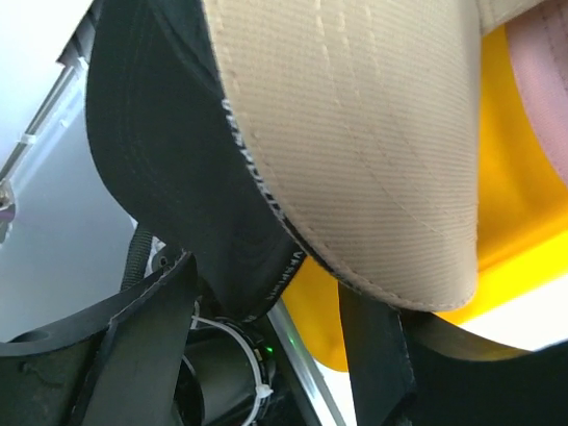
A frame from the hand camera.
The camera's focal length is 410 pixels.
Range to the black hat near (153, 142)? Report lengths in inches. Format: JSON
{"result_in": 7.6}
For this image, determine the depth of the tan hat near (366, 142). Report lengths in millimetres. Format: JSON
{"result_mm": 72}
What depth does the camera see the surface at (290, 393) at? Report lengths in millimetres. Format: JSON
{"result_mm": 237}
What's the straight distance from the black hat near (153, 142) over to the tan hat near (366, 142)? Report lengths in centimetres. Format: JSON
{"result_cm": 14.5}
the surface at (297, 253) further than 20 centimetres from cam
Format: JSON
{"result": false}
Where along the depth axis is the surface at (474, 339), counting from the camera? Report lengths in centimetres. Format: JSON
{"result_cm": 7.7}
